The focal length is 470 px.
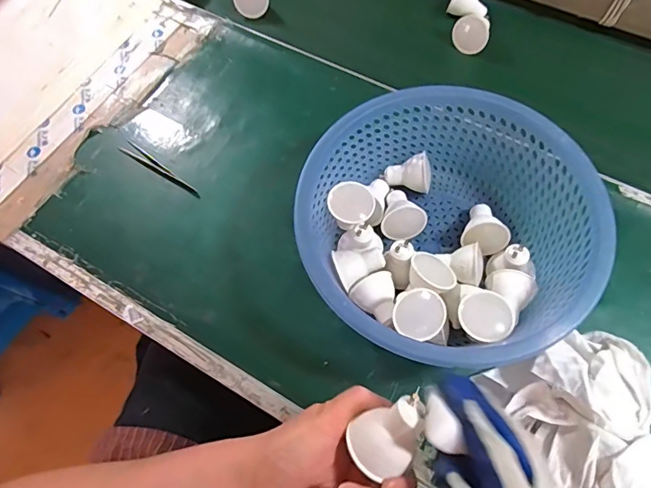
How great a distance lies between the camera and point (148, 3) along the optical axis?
70.4cm

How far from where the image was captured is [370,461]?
284 mm

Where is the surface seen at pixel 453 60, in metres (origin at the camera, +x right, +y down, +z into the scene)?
(0.186, -0.268, 0.679)

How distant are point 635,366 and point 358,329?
259mm

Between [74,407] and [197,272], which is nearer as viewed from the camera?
[197,272]

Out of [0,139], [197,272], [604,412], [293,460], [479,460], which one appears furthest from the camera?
[0,139]

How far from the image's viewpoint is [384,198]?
20.58 inches

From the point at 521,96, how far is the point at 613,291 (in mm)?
344

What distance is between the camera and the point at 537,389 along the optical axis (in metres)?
0.405

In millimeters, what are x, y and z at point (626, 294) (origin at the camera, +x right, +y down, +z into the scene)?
(312, 53, 482)

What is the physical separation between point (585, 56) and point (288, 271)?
20.64 inches

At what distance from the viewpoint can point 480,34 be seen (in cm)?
63.0

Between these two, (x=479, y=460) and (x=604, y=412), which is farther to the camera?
(x=604, y=412)

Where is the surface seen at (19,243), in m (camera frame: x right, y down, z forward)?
(-0.350, 0.000, 0.531)

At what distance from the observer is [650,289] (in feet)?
1.589

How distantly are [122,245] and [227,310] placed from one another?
14.9 cm

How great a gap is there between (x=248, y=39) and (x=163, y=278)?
0.373 metres

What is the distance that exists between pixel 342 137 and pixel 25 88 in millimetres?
461

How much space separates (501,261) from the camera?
0.469 metres

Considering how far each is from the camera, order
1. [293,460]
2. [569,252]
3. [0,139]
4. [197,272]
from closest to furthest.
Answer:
[293,460] < [569,252] < [197,272] < [0,139]

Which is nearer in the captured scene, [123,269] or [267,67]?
[123,269]

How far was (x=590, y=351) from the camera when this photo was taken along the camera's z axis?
0.418 metres

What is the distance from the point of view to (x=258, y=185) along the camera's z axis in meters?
0.553
